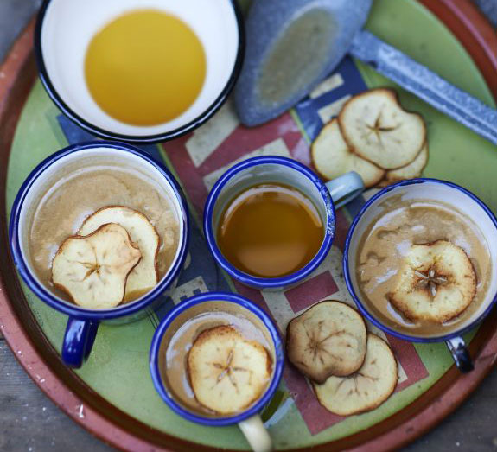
(1) Distance from the dried apple chip at column 138, row 238 to the small enamel mug at column 25, row 219, in cm?
Solution: 6.4
(2) What distance is pixel column 264, row 91 from the camera at, in cm?
Solution: 60.4
(3) In this picture, how far from the camera is the creamy beige beverage at column 91, row 199, in cm?
Solution: 56.8
